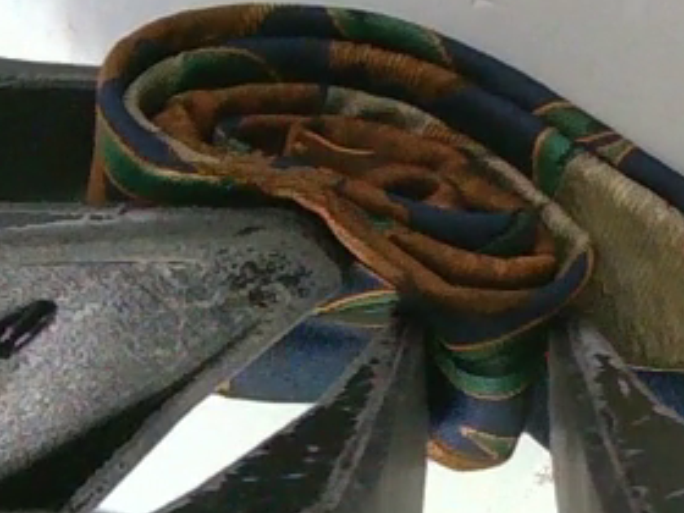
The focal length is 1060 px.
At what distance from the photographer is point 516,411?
14.3cm

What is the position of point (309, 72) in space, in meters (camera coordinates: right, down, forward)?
(-0.004, -0.026, 0.152)

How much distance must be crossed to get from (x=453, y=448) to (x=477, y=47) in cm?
6.0

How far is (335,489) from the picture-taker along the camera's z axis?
0.297 feet

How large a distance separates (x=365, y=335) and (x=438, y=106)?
0.036 meters

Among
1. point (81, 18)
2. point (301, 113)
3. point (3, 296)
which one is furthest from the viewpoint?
point (81, 18)

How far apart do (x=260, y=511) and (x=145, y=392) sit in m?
0.057

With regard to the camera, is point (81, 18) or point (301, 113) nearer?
point (301, 113)

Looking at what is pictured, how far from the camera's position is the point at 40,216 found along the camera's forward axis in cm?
12.9

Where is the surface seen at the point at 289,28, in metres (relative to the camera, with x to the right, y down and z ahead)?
(-0.007, -0.033, 0.154)

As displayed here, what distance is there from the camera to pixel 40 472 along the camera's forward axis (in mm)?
139

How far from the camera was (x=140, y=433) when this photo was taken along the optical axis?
0.141 meters

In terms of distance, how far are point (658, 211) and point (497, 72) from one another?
33 mm

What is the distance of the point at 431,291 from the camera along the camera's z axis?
130 millimetres

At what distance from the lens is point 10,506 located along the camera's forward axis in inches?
5.50

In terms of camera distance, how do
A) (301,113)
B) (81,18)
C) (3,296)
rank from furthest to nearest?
(81,18) > (301,113) > (3,296)

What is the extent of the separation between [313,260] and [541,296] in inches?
1.14

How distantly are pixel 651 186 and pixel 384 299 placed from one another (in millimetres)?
40

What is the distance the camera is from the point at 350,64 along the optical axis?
0.153 m

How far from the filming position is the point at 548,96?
0.151 m

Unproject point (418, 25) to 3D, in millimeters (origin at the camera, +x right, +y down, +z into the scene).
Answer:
(12, -35, 159)

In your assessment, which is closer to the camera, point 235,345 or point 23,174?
point 235,345
